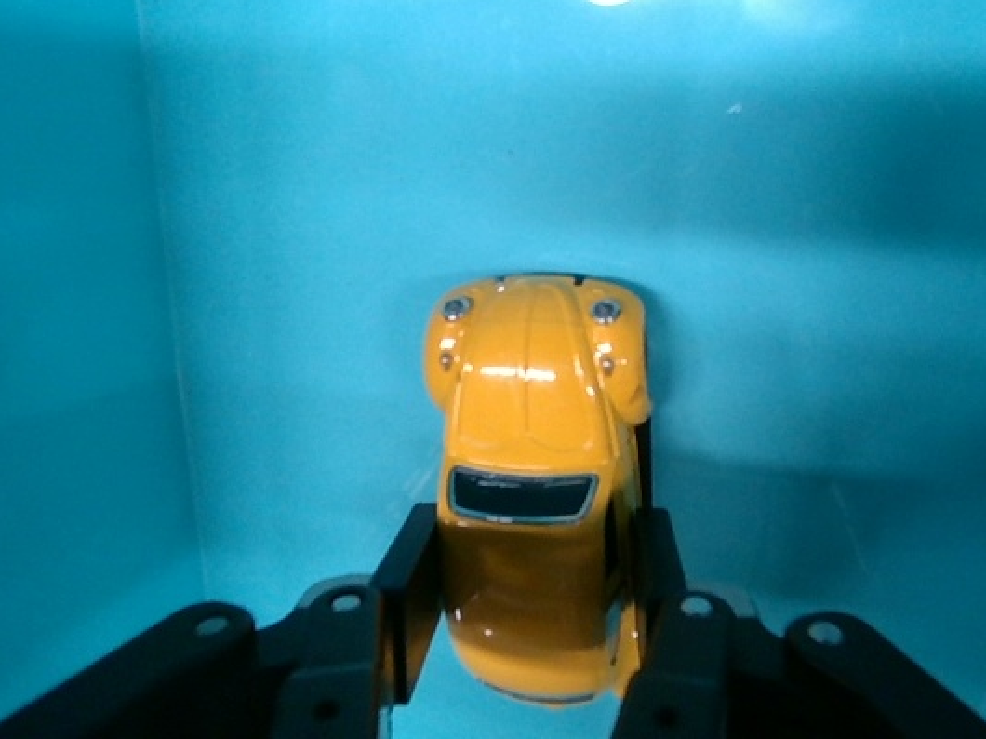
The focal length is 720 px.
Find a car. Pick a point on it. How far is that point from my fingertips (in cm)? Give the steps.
Where the fingertips would meet: at (539, 573), depth: about 16.4 cm
Car: at (534, 356), depth: about 13.9 cm
Forward = object depth - fingertip depth = 13.9 - 16.4 = -2.5 cm
Right of the fingertips: about 0.1 cm
Down from the fingertips: about -5.1 cm
Distance = sqrt(forward^2 + right^2 + down^2) = sqrt((-2.5)^2 + 0.1^2 + (-5.1)^2) = 5.7 cm
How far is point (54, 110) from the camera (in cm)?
14.5
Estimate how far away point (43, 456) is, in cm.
15.2
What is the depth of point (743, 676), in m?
0.106
